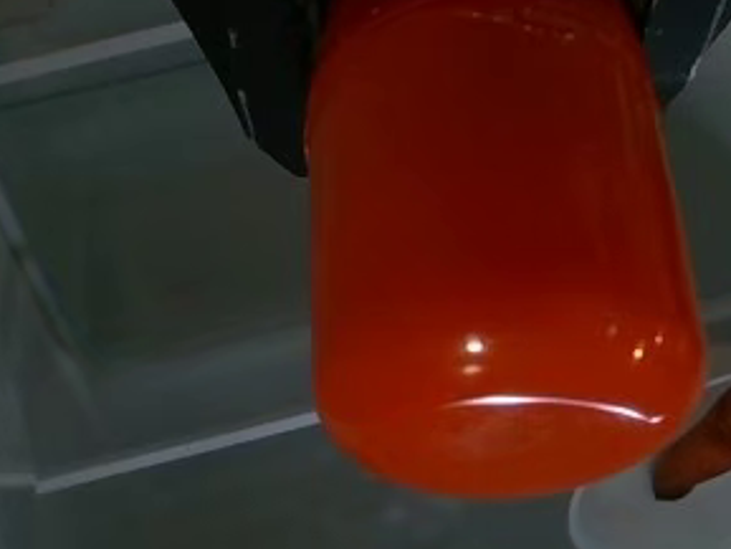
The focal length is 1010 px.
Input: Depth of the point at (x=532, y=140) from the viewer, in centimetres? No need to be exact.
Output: 6 centimetres or so.
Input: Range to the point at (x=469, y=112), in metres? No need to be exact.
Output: Around 0.06 metres.
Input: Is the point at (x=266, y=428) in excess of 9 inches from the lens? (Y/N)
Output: Y.
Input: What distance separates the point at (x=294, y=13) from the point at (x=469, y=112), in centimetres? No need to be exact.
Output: About 2 centimetres, straight-line.
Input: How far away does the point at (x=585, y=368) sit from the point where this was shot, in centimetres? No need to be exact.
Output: Estimated at 6 centimetres.
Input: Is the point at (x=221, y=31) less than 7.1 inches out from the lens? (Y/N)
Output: Y.
